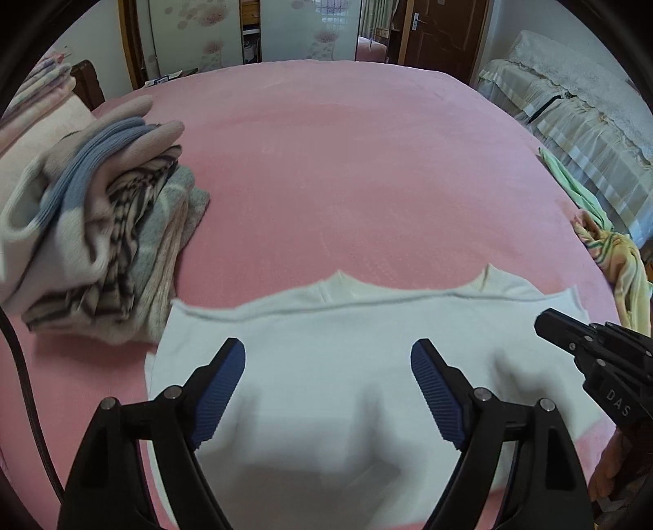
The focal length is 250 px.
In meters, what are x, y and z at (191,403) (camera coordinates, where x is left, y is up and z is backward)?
(0.042, -0.040, -0.064)

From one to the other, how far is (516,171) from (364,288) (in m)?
0.47

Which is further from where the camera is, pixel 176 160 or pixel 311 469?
pixel 176 160

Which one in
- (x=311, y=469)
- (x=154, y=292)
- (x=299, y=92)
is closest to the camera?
(x=311, y=469)

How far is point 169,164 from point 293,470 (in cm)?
31.6

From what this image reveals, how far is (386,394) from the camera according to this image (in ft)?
0.57

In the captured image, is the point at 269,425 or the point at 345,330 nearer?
the point at 269,425

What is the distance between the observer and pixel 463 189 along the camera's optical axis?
0.32 meters

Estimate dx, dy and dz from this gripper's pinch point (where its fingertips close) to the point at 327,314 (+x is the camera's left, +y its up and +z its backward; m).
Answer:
(-0.002, 0.003, -0.073)

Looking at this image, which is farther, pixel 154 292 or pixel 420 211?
pixel 420 211

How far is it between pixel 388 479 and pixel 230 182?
0.38 meters

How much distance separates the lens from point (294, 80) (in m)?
0.62

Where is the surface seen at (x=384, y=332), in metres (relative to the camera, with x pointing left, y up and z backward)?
(-0.048, -0.045, -0.197)

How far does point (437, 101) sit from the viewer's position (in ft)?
1.87

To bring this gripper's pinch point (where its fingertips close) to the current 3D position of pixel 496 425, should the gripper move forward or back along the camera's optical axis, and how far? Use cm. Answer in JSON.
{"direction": "back", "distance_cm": 7.9}

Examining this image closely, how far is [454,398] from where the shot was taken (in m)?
0.07

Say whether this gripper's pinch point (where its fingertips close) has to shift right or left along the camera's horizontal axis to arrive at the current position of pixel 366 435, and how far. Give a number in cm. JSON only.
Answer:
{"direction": "right", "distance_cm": 3.1}

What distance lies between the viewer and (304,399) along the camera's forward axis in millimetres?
170

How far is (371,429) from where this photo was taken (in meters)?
0.16

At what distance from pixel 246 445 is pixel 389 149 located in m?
0.43

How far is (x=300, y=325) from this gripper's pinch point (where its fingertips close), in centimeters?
7.2

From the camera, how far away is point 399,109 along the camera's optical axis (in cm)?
48.9

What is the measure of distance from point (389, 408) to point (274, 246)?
0.19m

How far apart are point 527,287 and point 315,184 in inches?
11.65

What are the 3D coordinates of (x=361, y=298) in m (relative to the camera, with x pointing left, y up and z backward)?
(-0.031, -0.019, -0.213)

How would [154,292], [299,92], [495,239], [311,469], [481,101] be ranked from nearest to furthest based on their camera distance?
[311,469]
[154,292]
[495,239]
[299,92]
[481,101]

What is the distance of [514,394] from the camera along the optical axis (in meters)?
0.16
